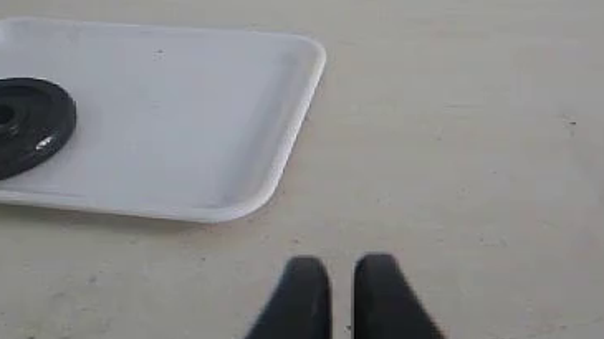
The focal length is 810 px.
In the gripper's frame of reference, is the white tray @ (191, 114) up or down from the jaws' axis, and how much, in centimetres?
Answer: You'd move 11.6 centimetres down.
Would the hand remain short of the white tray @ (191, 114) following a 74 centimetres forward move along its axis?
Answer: No
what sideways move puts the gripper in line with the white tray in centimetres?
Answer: Close to 9.2 centimetres left.
